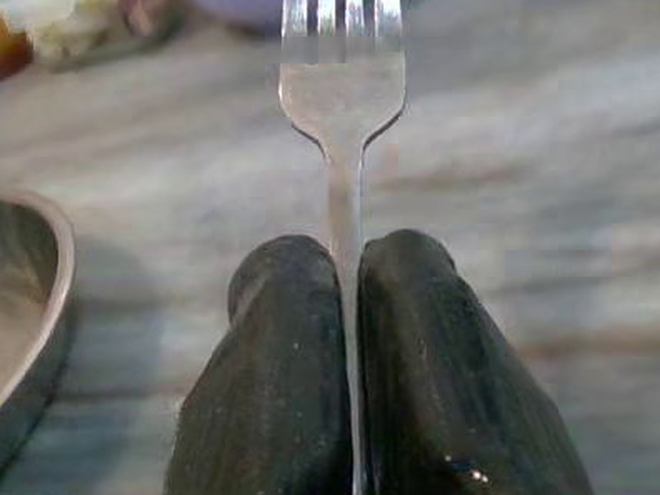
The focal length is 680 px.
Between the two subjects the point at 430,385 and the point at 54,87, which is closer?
the point at 430,385

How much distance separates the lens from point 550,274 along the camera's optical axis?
16.1 centimetres

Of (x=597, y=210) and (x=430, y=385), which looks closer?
(x=430, y=385)

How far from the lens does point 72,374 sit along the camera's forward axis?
0.580 feet

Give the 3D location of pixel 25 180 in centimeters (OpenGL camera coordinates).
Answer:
(-13.2, 2.9, -28.3)

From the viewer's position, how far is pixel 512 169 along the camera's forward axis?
0.197 m

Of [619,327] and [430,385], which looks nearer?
[430,385]

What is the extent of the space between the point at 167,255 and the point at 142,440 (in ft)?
0.229

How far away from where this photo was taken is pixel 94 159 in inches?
10.99

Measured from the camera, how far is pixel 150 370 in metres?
0.170

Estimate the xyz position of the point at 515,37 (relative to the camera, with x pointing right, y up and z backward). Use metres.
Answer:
(0.070, 0.079, -0.258)

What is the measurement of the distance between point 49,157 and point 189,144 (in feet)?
0.251

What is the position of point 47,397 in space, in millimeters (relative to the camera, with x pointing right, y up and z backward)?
(-72, -38, -168)

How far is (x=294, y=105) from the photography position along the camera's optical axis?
119mm

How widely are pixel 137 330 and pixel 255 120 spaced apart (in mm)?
111

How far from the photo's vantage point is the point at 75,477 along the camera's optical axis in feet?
0.491

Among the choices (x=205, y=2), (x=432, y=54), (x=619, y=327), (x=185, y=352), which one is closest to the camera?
(x=619, y=327)

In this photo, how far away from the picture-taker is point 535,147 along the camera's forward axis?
202 millimetres

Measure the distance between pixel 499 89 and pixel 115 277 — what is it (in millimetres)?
141

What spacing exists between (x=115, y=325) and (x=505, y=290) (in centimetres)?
10.6

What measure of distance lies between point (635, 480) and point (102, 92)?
297 millimetres

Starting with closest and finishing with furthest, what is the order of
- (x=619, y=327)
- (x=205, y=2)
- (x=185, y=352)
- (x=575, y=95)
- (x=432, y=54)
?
(x=619, y=327), (x=185, y=352), (x=575, y=95), (x=432, y=54), (x=205, y=2)

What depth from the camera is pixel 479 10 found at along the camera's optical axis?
0.933 ft
